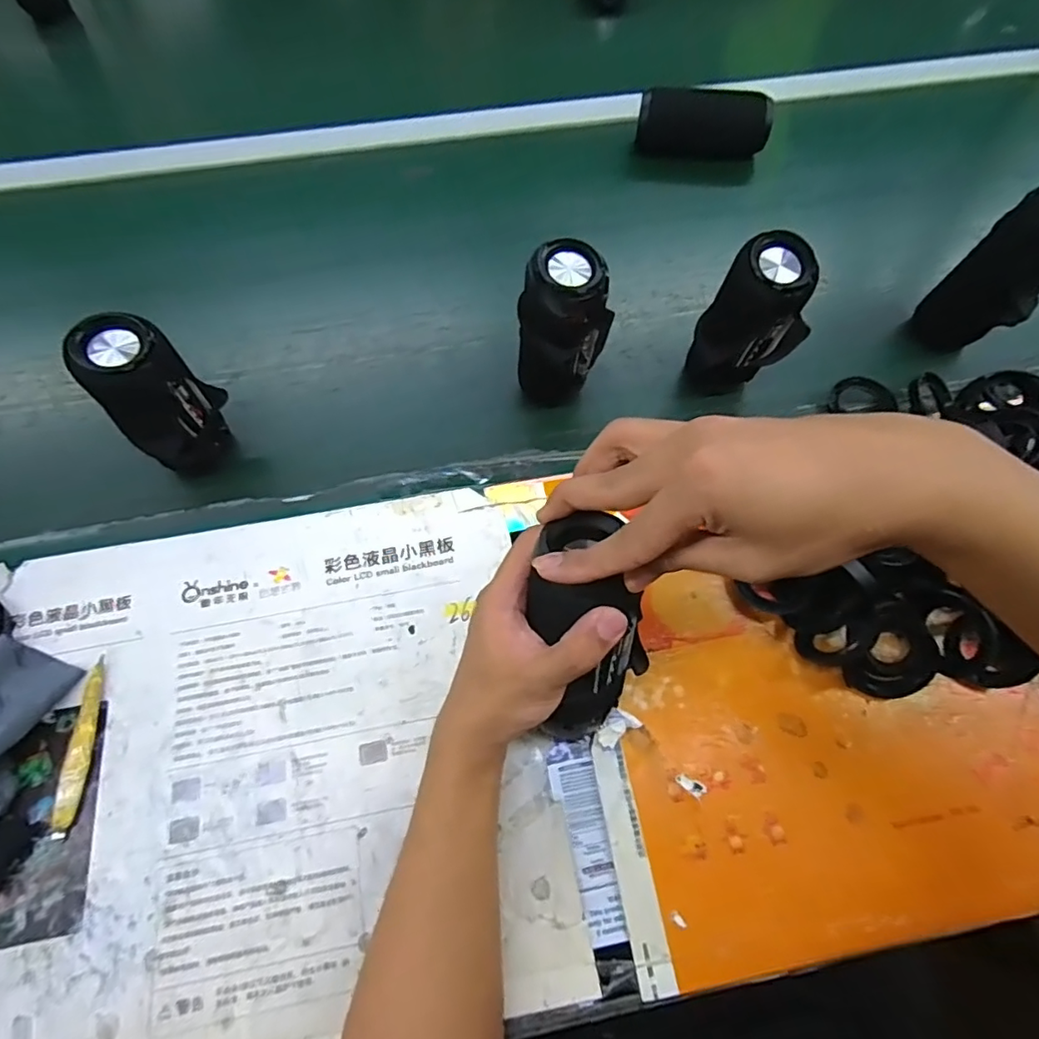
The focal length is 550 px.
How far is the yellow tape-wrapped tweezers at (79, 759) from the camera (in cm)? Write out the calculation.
Edges: (103, 660), (56, 839)
Actual size across the line of sight ≈ 13.3 cm
Apparent size = √((103 − 56)² + (839 − 660)²) = 185 px
Depth = focal length × actual size / apparent size = 550 × 13.3 / 185 = 39.5 cm
